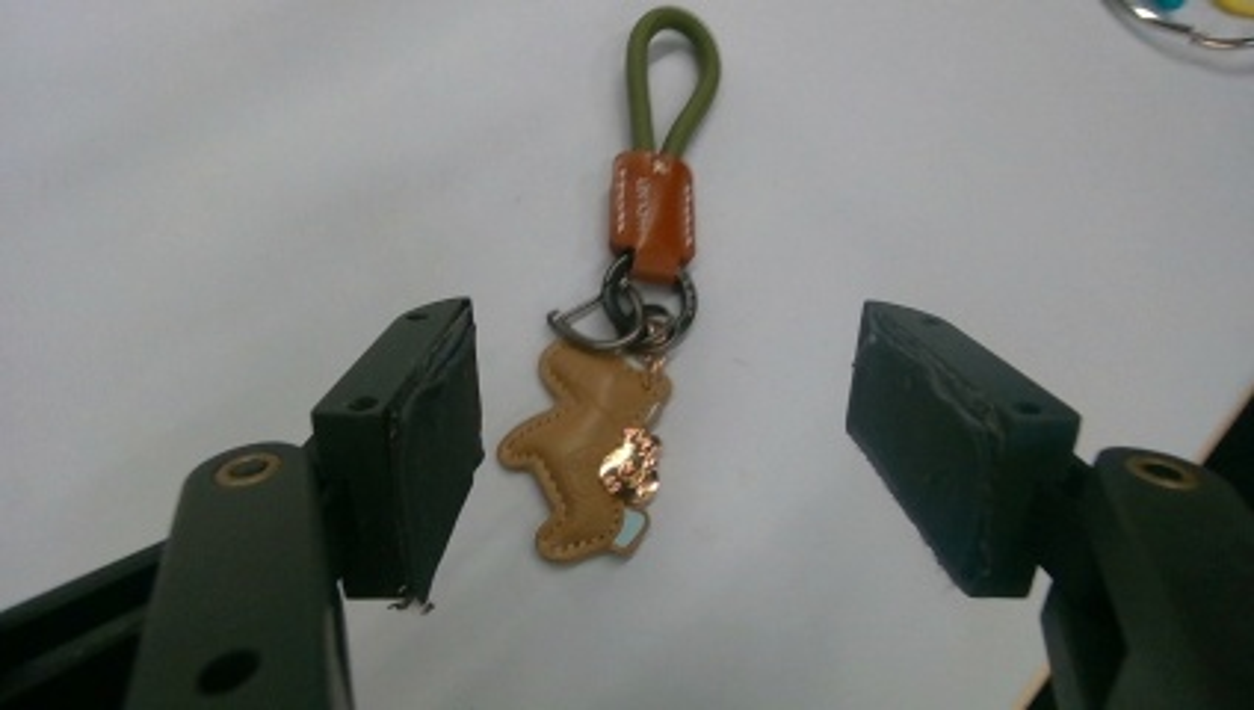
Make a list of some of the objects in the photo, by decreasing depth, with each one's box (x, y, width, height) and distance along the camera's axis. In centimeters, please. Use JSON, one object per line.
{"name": "metal key ring", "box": [600, 251, 98, 104], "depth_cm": 17.5}
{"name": "brown leather bear keychain", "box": [497, 9, 222, 553], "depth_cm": 16.0}

